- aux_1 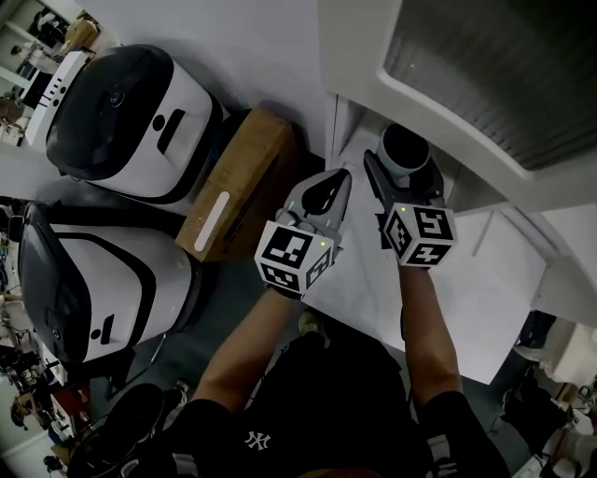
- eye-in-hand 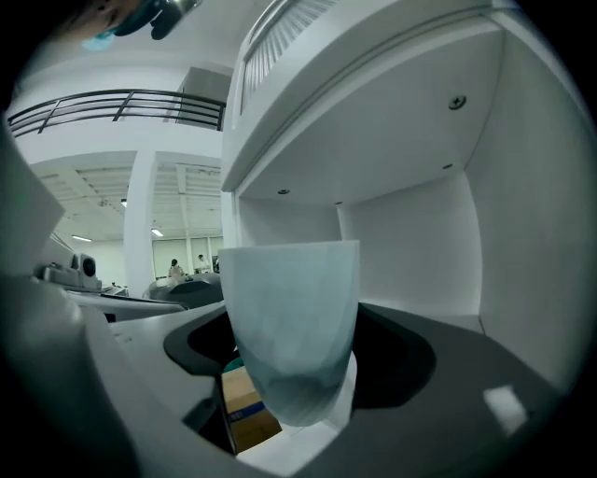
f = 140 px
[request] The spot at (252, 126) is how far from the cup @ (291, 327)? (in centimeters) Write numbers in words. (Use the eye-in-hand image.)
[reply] Fourteen centimetres
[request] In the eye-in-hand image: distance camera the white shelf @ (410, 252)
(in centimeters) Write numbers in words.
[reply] Twenty-one centimetres
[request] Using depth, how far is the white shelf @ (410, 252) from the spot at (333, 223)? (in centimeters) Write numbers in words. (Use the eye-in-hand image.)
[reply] Sixteen centimetres
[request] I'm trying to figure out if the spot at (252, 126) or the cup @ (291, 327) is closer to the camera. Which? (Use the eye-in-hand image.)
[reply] The cup @ (291, 327)
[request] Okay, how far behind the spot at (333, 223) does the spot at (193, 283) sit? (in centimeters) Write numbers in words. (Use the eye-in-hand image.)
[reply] Twenty-five centimetres
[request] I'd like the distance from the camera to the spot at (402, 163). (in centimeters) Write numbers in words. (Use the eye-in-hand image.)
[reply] Twelve centimetres
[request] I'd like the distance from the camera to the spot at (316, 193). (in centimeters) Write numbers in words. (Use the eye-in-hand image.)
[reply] Nineteen centimetres
